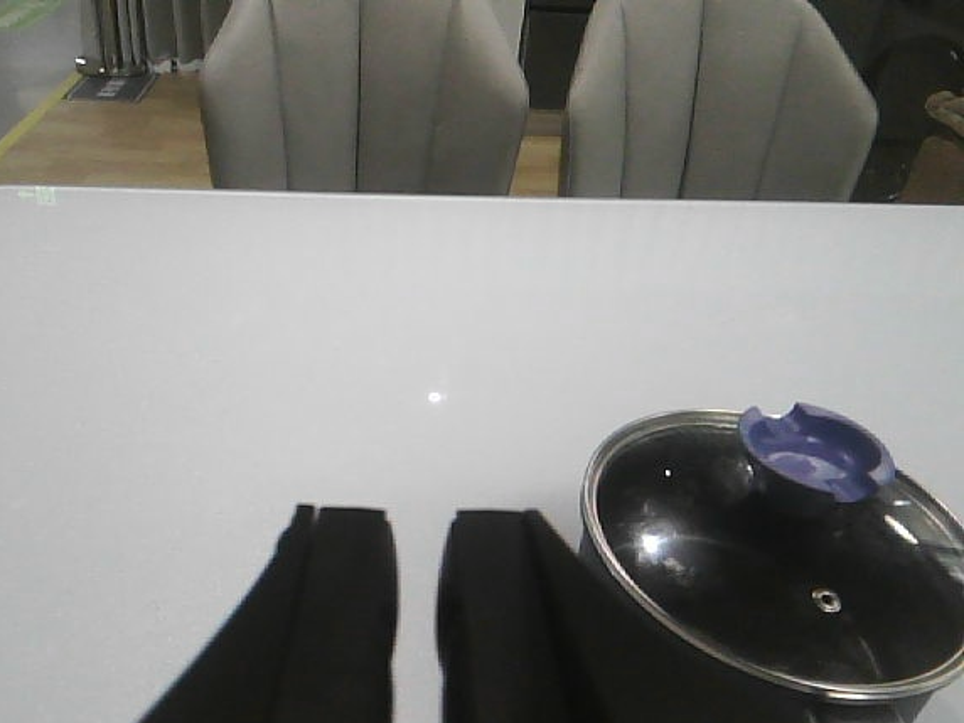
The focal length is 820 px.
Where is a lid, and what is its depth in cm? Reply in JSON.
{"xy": [774, 540], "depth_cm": 34.5}
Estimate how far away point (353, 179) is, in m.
1.37
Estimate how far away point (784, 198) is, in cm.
134.8
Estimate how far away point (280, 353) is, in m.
0.62
